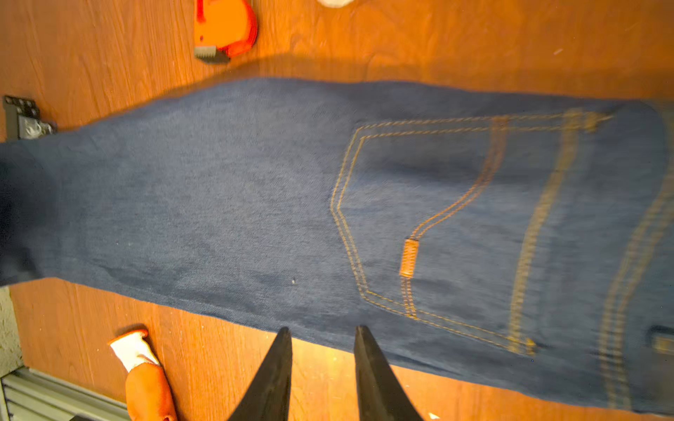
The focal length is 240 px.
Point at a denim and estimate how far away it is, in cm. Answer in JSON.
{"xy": [237, 204], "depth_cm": 22.6}
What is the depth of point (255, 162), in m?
0.21
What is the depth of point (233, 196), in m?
0.23
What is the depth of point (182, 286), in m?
0.27
